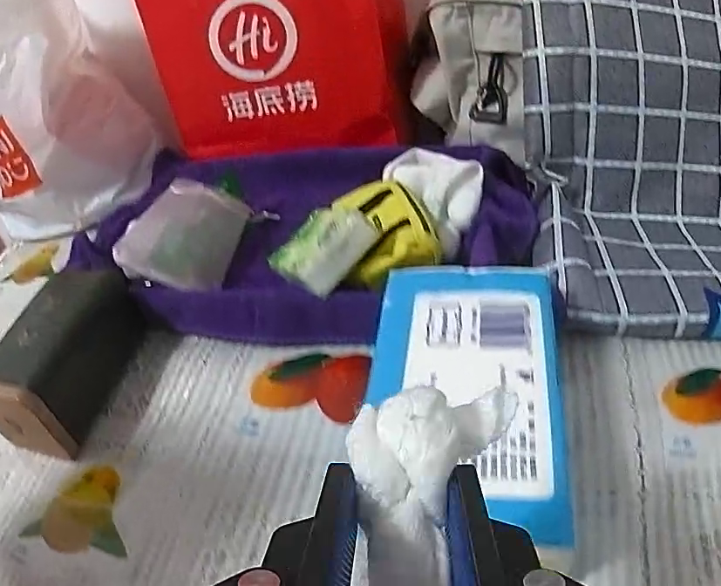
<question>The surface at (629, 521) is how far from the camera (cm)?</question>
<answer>Around 21.5 cm.</answer>
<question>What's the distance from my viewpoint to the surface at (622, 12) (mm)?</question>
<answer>Its depth is about 326 mm.</answer>
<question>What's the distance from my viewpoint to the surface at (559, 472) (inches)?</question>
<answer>Around 7.4 in.</answer>
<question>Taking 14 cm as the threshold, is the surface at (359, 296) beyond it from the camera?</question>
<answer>Yep</answer>
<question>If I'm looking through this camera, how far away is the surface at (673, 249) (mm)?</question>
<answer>Roughly 336 mm from the viewpoint.</answer>
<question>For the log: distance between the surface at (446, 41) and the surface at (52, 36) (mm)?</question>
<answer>It's about 363 mm.</answer>
